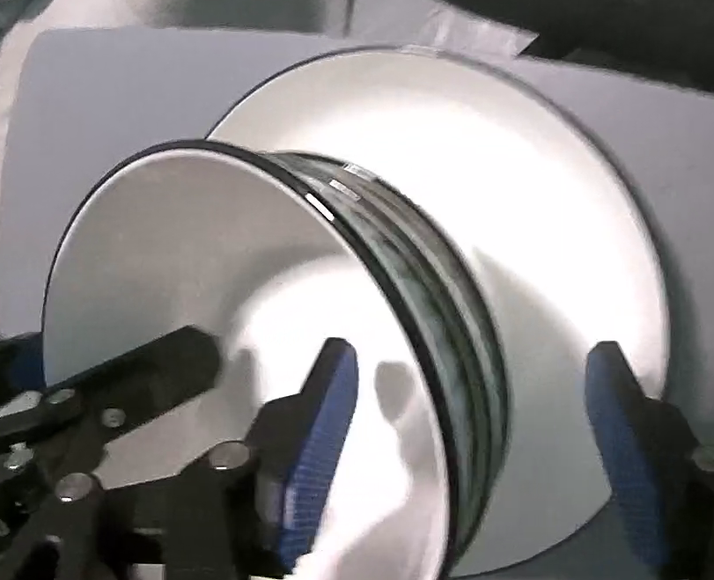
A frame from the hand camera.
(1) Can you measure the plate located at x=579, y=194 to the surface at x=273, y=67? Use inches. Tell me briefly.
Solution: roughly 5.8 in
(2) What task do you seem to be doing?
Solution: Handling or stacking dishes
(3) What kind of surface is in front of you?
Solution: It is a flat, plain grey surface, like a tabletop.
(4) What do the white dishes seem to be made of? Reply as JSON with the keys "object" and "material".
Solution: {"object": "white dishes", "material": "glazed ceramic"}
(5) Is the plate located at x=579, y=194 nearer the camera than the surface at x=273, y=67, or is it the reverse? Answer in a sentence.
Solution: The plate located at x=579, y=194 is nearer.
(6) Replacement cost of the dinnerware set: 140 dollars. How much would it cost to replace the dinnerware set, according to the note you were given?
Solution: 140 dollars
